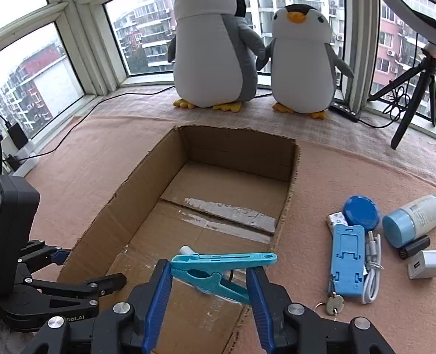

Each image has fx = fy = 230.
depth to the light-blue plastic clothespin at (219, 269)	10.7 cm
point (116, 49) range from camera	59.3 cm
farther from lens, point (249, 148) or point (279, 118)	point (279, 118)
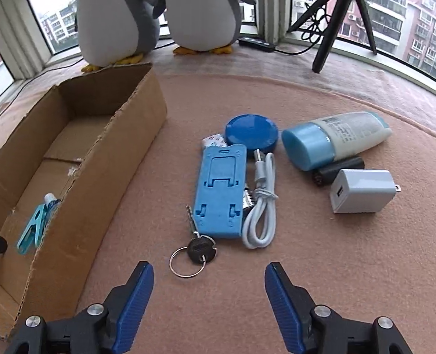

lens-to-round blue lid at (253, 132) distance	20.3 cm
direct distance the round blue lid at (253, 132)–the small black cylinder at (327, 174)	7.5 cm
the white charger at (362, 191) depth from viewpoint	13.7 cm
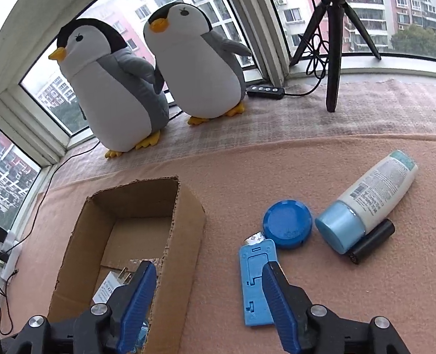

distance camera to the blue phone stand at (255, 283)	18.3 cm
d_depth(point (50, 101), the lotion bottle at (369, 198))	37.0 cm
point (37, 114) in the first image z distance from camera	51.3 cm
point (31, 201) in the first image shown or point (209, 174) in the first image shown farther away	point (209, 174) in the first image shown
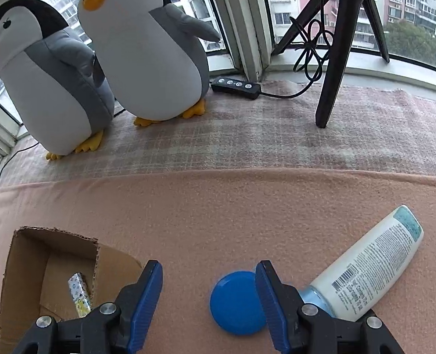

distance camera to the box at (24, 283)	17.4 cm
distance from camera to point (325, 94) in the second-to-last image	32.7 cm
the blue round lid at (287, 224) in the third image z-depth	20.6 cm
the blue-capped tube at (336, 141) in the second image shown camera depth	17.4 cm
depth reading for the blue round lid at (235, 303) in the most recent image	14.5 cm
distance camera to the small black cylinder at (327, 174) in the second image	17.0 cm
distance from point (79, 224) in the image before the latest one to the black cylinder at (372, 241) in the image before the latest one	34.1 cm
